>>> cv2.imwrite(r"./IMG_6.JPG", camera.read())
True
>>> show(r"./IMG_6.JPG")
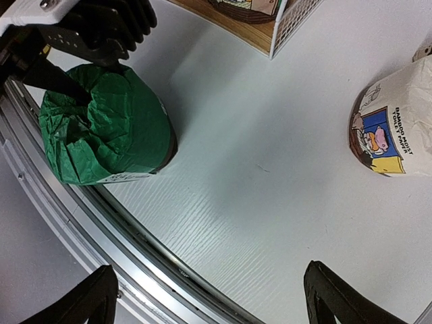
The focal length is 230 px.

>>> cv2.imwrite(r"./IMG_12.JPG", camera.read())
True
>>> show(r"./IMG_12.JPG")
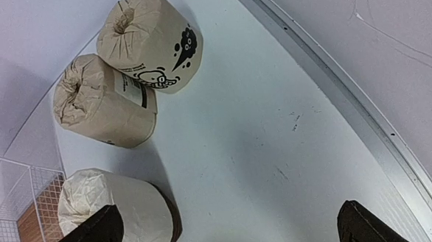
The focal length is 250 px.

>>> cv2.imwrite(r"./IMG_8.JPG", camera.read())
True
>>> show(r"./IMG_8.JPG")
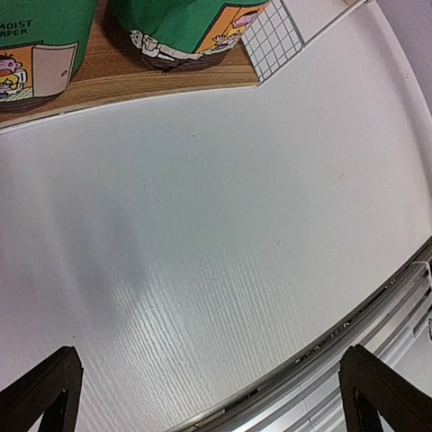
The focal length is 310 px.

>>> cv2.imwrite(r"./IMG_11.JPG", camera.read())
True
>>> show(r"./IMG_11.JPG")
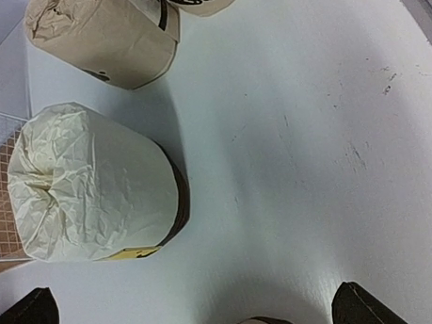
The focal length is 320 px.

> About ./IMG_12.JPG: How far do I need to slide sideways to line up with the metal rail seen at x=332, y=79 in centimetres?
13 right
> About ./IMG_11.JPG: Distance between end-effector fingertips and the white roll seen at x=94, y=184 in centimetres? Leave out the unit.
11
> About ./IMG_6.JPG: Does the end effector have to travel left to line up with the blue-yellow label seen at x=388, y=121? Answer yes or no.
No.
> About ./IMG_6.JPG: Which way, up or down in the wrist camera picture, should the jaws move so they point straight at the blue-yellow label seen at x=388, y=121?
up
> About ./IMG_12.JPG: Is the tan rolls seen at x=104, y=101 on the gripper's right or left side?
left
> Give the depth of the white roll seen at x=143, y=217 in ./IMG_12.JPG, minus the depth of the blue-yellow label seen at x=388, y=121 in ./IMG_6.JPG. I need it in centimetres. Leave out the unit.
7
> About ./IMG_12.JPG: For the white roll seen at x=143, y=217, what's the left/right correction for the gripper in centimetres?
9 left
